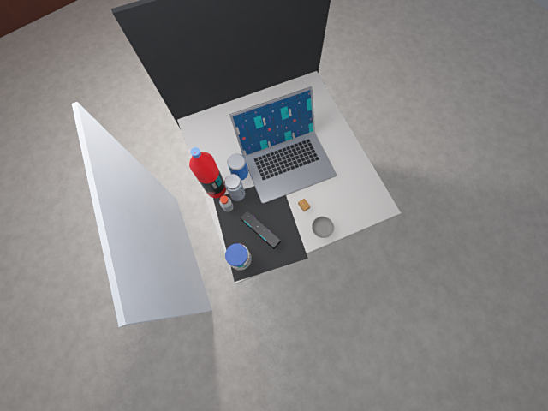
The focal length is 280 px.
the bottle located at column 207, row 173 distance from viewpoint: 95 cm
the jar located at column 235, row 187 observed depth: 102 cm
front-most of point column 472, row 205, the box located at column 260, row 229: The box located at column 260, row 229
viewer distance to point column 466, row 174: 206 cm
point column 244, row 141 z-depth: 115 cm
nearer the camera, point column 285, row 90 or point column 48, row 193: Point column 285, row 90
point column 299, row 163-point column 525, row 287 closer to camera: Point column 299, row 163
